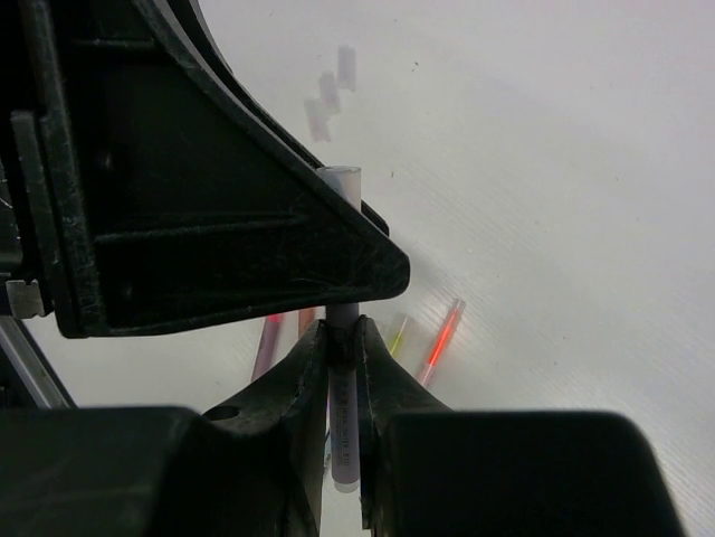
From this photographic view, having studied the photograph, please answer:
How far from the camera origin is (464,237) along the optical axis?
33.4 cm

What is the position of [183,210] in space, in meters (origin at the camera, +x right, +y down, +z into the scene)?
(-0.041, -0.014, 0.104)

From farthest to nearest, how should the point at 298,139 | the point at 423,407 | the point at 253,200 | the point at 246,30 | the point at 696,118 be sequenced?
the point at 246,30
the point at 298,139
the point at 696,118
the point at 253,200
the point at 423,407

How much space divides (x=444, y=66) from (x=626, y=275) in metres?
0.22

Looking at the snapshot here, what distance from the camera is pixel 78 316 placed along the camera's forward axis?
3.79 inches

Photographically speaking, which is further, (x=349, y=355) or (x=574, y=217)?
(x=574, y=217)

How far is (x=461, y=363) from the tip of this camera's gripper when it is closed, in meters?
0.19

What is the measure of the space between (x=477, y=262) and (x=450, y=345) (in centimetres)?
6.4

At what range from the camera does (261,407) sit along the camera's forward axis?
76mm

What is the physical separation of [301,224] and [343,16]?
15.07 inches

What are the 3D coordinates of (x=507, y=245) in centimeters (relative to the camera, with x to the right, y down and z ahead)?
(10.9, -1.9, 32.4)

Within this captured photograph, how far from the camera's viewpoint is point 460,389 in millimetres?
308

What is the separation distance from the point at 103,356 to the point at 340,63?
1.114ft

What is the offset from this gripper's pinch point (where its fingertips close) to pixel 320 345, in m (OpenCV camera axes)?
(-0.005, 0.000, -0.034)

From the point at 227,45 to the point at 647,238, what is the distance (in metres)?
0.42

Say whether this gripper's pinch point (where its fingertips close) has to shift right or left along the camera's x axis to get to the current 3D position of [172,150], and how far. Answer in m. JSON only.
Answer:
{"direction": "left", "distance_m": 0.037}

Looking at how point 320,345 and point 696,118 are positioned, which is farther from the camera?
point 696,118

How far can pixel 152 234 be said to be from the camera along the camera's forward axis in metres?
0.10

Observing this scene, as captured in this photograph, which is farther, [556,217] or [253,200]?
[556,217]

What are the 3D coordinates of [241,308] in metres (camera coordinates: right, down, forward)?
(-0.030, 0.009, 0.113)

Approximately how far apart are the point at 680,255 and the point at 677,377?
81mm

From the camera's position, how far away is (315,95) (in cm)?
40.1

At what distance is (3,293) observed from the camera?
0.307 feet

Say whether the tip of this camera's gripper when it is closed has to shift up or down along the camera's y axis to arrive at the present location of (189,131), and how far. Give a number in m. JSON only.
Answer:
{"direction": "up", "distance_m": 0.051}

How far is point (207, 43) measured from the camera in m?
0.13

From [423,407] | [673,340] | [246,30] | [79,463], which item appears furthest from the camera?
[246,30]

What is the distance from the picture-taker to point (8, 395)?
15.18 inches
